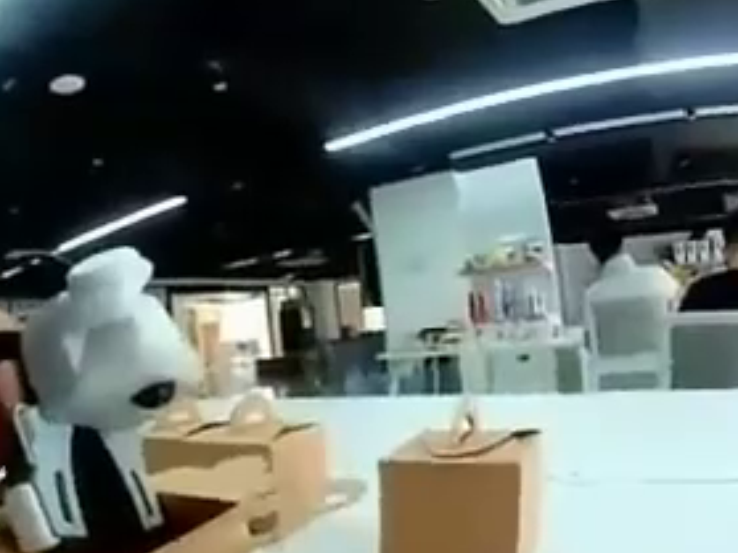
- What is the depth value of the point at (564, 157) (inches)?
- Maybe 213.2 in.
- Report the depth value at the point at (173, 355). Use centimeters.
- Maybe 24.9 cm.
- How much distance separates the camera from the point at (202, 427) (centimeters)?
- 50.1 cm, roughly.
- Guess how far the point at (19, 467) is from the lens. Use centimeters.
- 20.7 cm from the camera.
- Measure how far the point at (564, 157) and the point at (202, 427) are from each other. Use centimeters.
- About 556.5 cm apart.
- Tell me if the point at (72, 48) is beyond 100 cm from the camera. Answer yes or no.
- Yes
